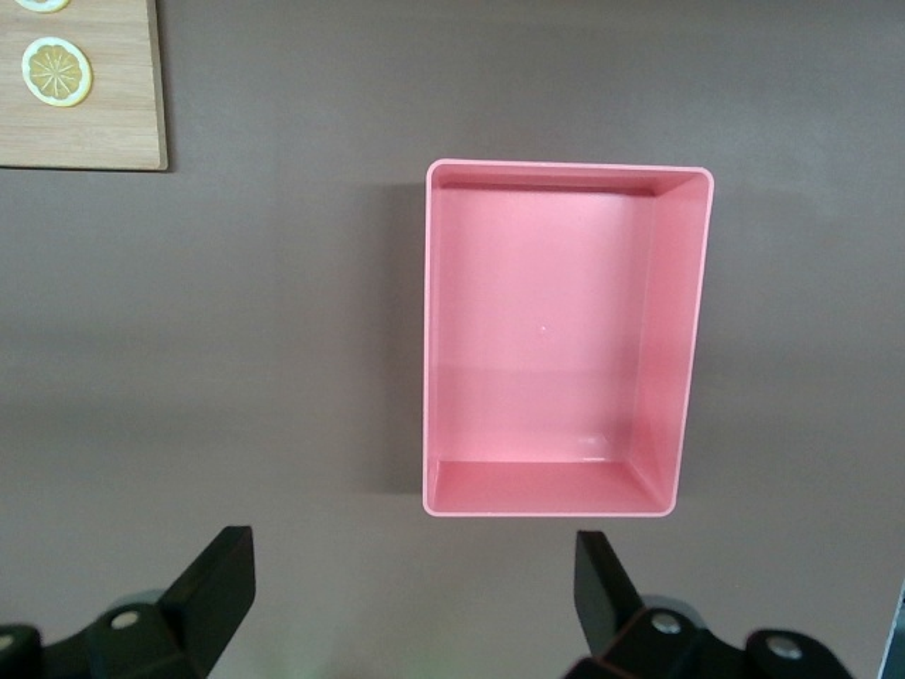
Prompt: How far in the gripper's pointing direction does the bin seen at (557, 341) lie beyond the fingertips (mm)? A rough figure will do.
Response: 422 mm.

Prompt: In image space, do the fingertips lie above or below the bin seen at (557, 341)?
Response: Below.

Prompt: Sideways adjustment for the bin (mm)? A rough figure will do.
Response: Right 123 mm.

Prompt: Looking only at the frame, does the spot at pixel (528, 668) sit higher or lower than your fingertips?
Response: Lower.

